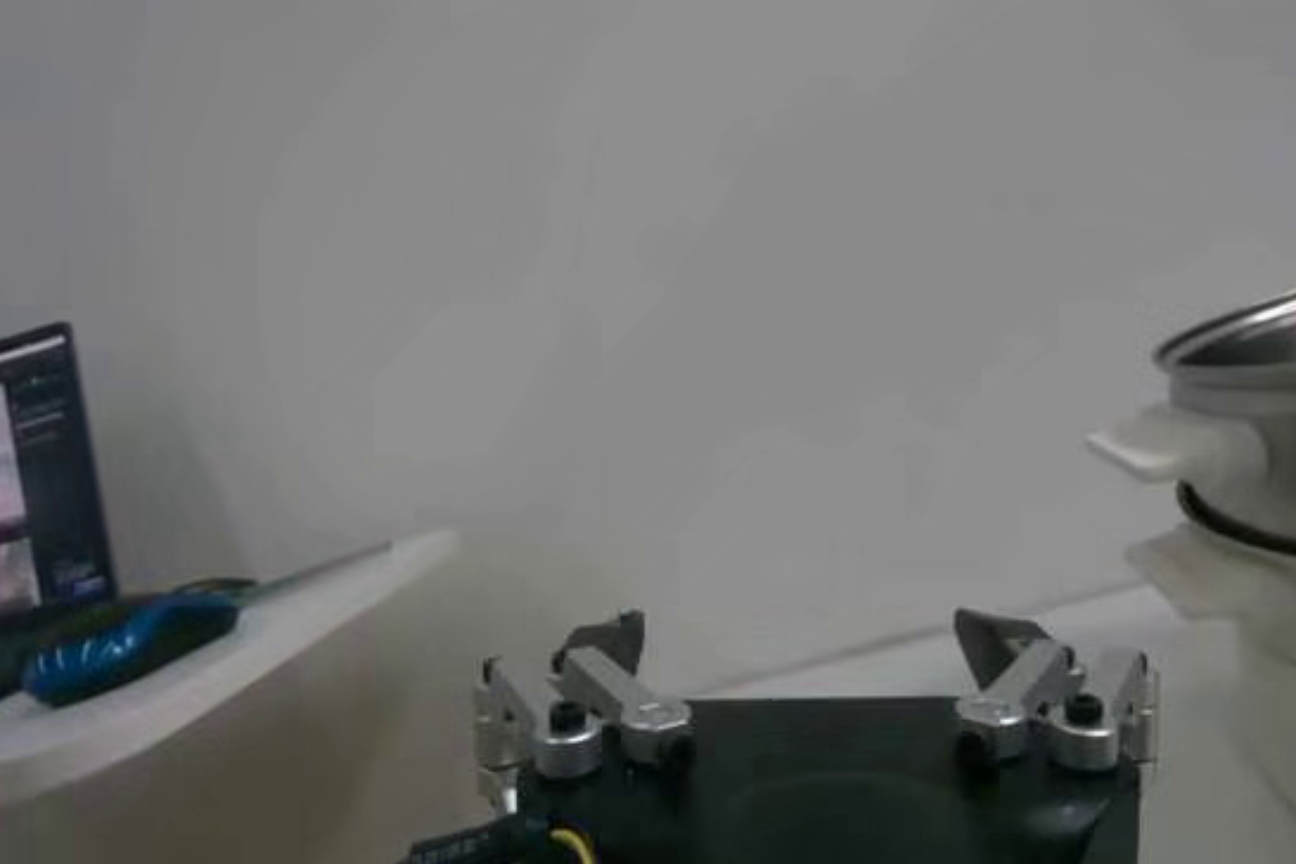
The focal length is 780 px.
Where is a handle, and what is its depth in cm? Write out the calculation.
Position in the image: (1166, 446)
Edge pixels: (1093, 435), (1267, 458)
Size in pixels = sqrt((1267 - 1093)**2 + (458 - 435)**2) = 176 px
Real size ~ 7.4 cm
Depth = focal length * real size / size in pixels = 780 * 7.4 / 176 = 32.8 cm
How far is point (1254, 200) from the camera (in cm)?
59.4
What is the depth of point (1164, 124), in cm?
59.3
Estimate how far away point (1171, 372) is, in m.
0.335
